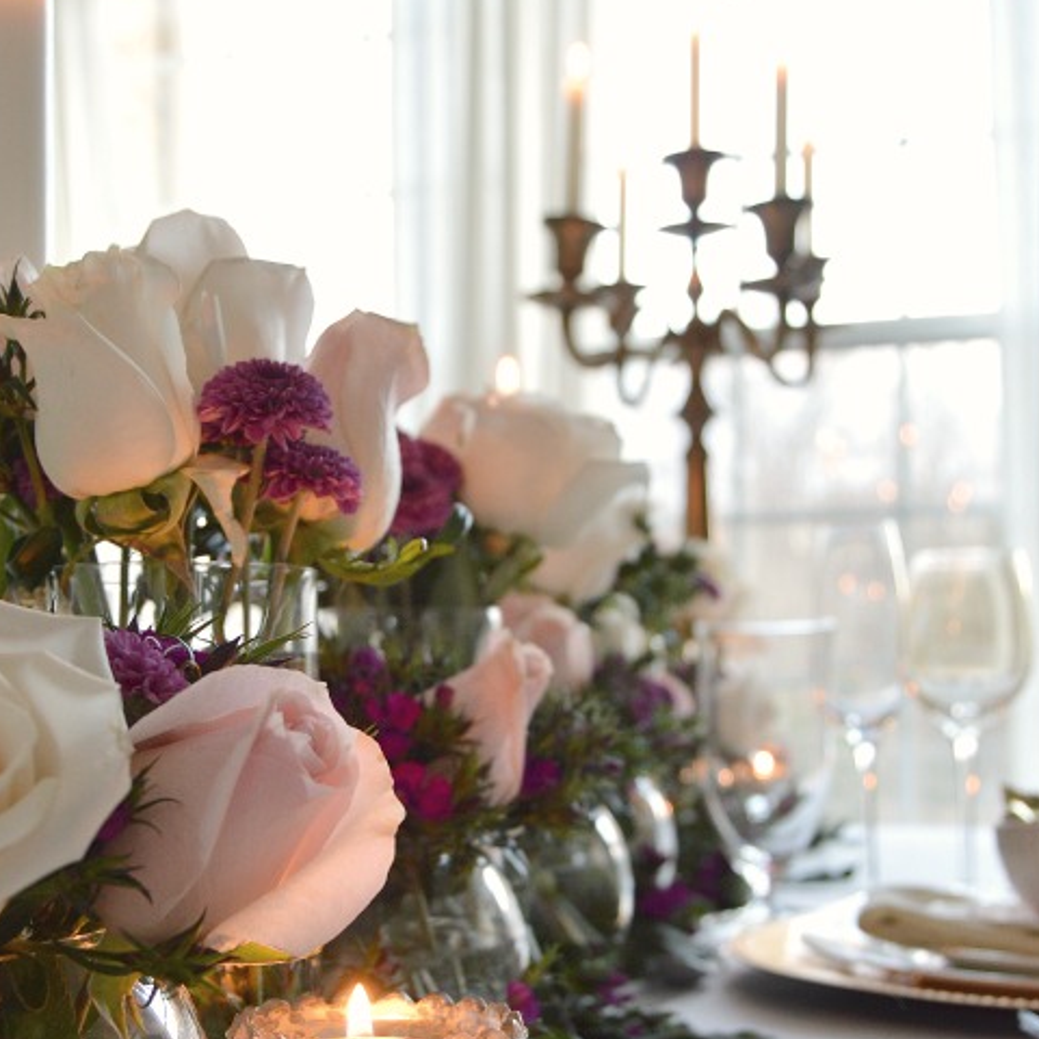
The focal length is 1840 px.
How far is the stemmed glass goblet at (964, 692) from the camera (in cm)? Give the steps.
Edges: (969, 545), (969, 884)
True size ~ 25.8 cm
Apparent size = 884 - 545 = 339 px
Distance = focal length * true size / apparent size = 1840 * 25.8 / 339 = 140.0 cm
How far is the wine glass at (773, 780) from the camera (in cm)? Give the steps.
Edges: (767, 619), (767, 907)
True size ~ 22.1 cm
Apparent size = 907 - 619 = 288 px
Distance = focal length * true size / apparent size = 1840 * 22.1 / 288 = 141.2 cm
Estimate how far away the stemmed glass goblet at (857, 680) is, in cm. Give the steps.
Edges: (866, 523), (866, 884)
True size ~ 27.4 cm
Apparent size = 884 - 523 = 361 px
Distance = focal length * true size / apparent size = 1840 * 27.4 / 361 = 139.7 cm
